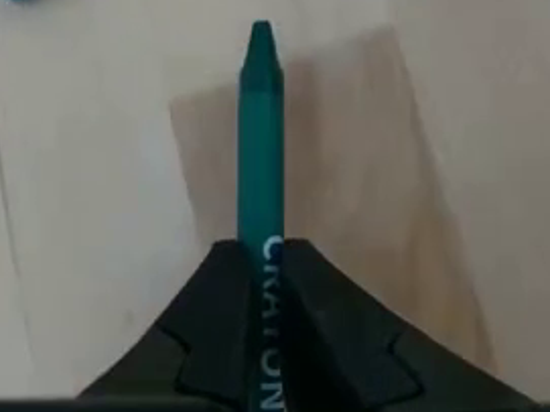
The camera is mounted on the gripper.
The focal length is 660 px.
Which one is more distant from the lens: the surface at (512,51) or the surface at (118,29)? the surface at (118,29)
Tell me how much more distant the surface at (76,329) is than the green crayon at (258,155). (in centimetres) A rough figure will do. about 3 cm
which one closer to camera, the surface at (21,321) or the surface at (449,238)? the surface at (449,238)
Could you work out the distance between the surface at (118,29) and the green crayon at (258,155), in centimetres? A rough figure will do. about 5 cm
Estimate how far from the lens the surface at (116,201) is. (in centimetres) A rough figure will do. about 13 cm
